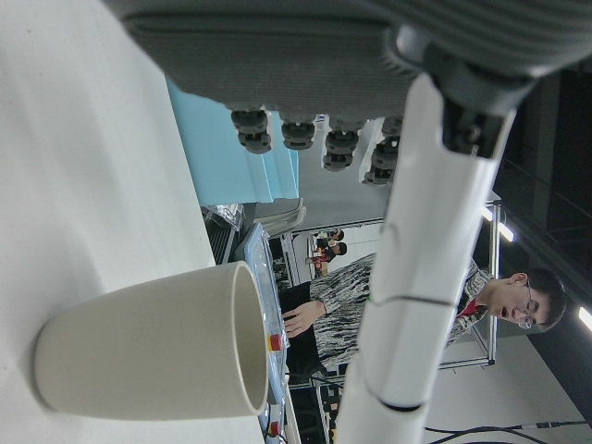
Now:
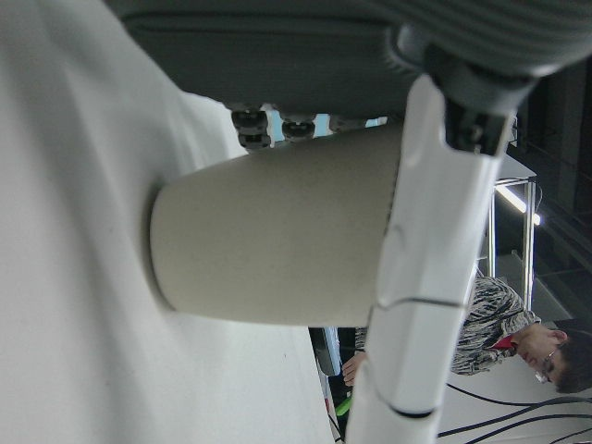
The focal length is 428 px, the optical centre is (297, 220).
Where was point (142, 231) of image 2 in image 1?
[31, 359]
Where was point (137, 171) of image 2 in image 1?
[30, 313]
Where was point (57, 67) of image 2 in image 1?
out of view
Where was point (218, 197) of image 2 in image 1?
[78, 346]
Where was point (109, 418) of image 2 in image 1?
out of view
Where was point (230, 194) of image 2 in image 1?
[85, 346]
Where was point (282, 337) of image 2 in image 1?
hidden
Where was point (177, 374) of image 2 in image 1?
out of view
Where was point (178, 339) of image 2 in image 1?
[63, 431]
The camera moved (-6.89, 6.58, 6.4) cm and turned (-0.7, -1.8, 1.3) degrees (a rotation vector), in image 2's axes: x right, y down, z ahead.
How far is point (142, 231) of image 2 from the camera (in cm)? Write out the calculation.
Same point in image 1: (31, 359)
Lens distortion: small
With the camera's turn undone = (31, 359) rotated by (0.7, 1.8, -1.3) degrees = (53, 356)
Disparity in y = 356 − 231 = 125 px
Pixels from centre = 356 − 220 = 136 px
Depth = (focal length × move down − pixels from centre × move ahead) / disparity = (428 × 6.58 − 136 × 6.4) / 125 = (2816.24 − 870.4) / 125 = 1945.84 / 125 = 15.6 cm
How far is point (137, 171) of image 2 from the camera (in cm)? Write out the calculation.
Same point in image 1: (30, 313)
Lens distortion: small
With the camera's turn undone = (30, 313) rotated by (0.7, 1.8, -1.3) degrees = (51, 312)
Disparity in y = 312 − 171 = 141 px
Pixels from centre = 312 − 220 = 92 px
Depth = (focal length × move down − pixels from centre × move ahead) / disparity = (428 × 6.58 − 92 × 6.4) / 141 = (2816.24 − 588.8) / 141 = 2227.44 / 141 = 15.8 cm
